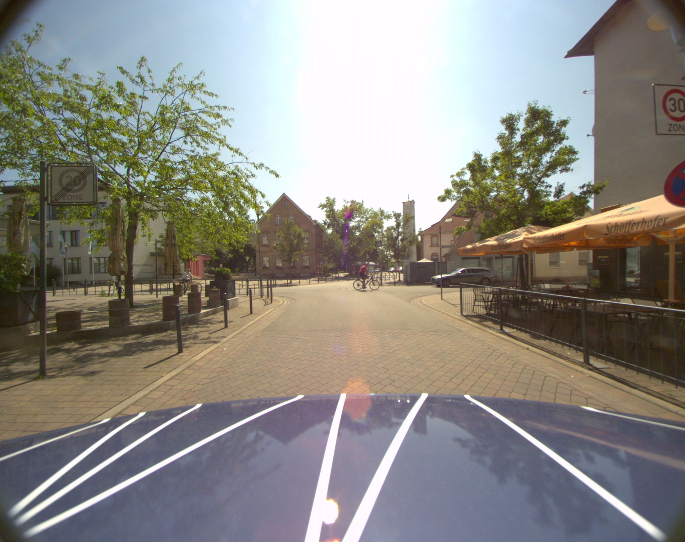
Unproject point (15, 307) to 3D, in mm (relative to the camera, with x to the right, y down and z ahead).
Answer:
(-6553, 667, 4804)

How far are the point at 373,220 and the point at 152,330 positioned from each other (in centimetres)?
4011

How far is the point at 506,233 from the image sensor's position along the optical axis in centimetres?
1110

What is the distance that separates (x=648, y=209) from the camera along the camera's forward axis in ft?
14.2

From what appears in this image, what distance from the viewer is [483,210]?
376 inches

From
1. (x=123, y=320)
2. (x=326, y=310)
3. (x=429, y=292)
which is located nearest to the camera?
(x=123, y=320)

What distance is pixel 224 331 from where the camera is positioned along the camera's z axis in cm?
616

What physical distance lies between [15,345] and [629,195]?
19.7m

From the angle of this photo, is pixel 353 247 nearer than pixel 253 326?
No

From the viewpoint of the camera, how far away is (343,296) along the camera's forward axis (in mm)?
13808

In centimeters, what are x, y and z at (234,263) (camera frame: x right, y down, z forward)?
(-2638, -232, 5814)

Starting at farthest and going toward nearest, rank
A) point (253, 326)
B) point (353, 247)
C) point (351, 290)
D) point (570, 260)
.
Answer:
point (353, 247) > point (570, 260) > point (351, 290) > point (253, 326)

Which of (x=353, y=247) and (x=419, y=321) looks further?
(x=353, y=247)

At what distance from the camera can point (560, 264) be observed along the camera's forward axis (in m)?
21.7

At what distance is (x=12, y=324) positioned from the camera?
4734mm

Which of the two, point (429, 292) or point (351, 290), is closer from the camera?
point (429, 292)

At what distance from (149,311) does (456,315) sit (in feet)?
36.1

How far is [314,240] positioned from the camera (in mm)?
43920

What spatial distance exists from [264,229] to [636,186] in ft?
144

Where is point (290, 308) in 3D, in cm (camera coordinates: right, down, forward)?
(-220, 145, 985)

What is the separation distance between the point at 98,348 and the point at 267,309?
16.4 ft

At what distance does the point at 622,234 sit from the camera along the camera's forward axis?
3671 mm

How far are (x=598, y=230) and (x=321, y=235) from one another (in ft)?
157
